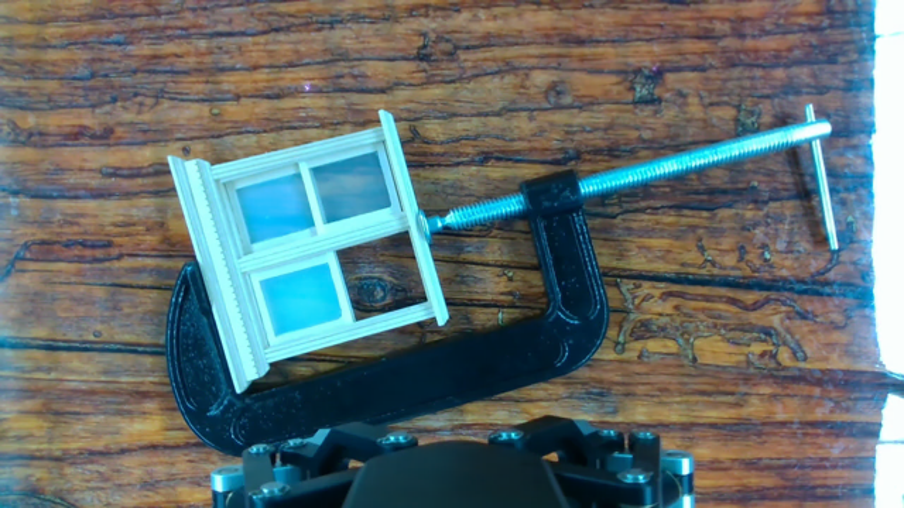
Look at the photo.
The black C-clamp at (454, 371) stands 3 centimeters high.
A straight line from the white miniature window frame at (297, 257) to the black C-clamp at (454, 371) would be 13 centimeters long.
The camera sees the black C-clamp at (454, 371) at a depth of 43 centimeters.
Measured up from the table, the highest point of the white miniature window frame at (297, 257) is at 2 centimeters.
